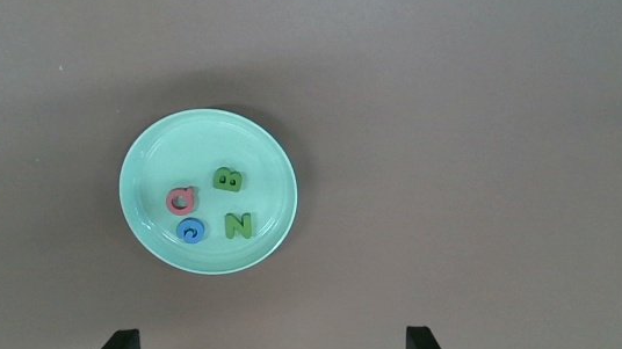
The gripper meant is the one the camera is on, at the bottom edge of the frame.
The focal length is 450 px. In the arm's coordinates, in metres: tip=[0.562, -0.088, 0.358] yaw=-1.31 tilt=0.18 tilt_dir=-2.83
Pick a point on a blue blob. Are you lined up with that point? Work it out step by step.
Blue blob: at (190, 231)
Spot straight below the gripper: (286, 131)
Offset right in the image ≈ -0.116 m
Offset up in the image ≈ -0.117 m
Image right, in the arm's axes = (cos(yaw), sin(yaw)) = (cos(-1.31), sin(-1.31)) = (0.258, -0.966)
Image up, in the arm's axes = (-sin(yaw), cos(yaw)) = (0.966, 0.258)
Move = offset right × image right + offset up × image up = -0.116 × (0.258, -0.966) + (-0.117) × (0.966, 0.258) = (-0.143, 0.082) m
Target = tip + move = (0.562, -0.088) + (-0.143, 0.082) = (0.419, -0.006) m
Distance to move = √((-0.143)² + 0.082²) = 0.165 m
Lined up (within 0.02 m)? 0.165 ≥ 0.02, so no
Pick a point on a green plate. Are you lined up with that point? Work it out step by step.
Green plate: at (180, 152)
Spot straight below the gripper: (286, 131)
Offset right in the image ≈ -0.120 m
Offset up in the image ≈ -0.021 m
Image right, in the arm's axes = (cos(yaw), sin(yaw)) = (cos(-1.31), sin(-1.31)) = (0.258, -0.966)
Image up, in the arm's axes = (-sin(yaw), cos(yaw)) = (0.966, 0.258)
Move = offset right × image right + offset up × image up = -0.120 × (0.258, -0.966) + (-0.021) × (0.966, 0.258) = (-0.051, 0.111) m
Target = tip + move = (0.562, -0.088) + (-0.051, 0.111) = (0.511, 0.023) m
Distance to move = √((-0.051)² + 0.111²) = 0.122 m
Lined up (within 0.02 m)? 0.122 ≥ 0.02, so no
